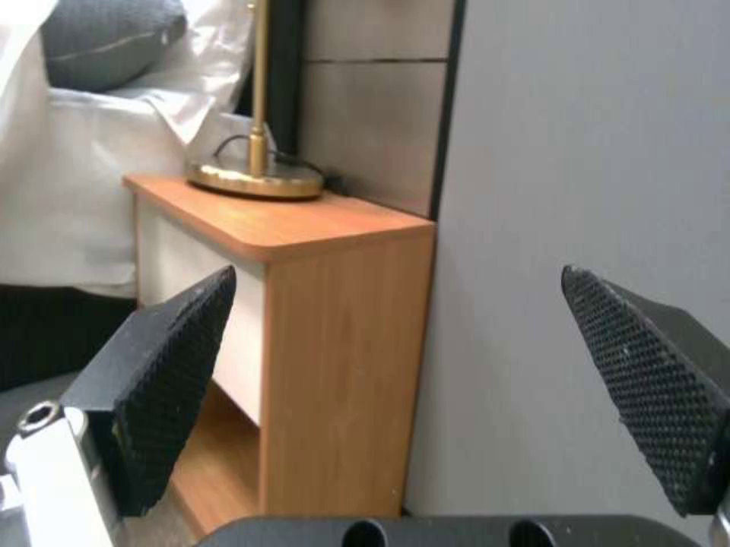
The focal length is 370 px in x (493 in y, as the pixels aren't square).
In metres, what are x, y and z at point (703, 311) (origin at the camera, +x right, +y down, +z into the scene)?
(0.351, 0.029, 0.386)

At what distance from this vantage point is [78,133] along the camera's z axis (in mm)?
569

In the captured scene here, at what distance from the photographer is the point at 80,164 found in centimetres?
57.8

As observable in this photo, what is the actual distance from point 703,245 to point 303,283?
0.429 metres

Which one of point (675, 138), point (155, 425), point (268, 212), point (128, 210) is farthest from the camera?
point (128, 210)

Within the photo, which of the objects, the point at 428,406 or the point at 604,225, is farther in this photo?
the point at 428,406

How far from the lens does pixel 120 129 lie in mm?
607

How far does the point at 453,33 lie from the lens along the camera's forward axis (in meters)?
0.553

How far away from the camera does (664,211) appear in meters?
0.403

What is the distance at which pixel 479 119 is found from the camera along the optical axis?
21.22 inches

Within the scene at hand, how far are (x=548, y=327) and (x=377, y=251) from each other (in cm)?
24.2

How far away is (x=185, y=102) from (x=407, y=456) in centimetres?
62.5

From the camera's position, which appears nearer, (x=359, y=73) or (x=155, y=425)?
(x=155, y=425)

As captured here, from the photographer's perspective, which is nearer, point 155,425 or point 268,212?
point 155,425

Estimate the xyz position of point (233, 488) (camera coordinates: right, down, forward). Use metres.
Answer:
(-0.226, 0.273, 0.631)

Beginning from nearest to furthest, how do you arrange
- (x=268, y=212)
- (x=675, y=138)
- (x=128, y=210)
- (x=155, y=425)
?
(x=155, y=425)
(x=675, y=138)
(x=268, y=212)
(x=128, y=210)

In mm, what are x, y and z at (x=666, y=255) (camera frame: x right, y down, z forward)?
(328, -16, 404)

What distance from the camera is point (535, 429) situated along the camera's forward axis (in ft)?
1.699

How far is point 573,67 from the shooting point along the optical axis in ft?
1.499

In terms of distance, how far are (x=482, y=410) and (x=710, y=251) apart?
0.313 m

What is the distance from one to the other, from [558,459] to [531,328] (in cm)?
13.6

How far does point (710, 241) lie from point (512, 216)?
206 mm

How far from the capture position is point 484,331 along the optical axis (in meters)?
0.560
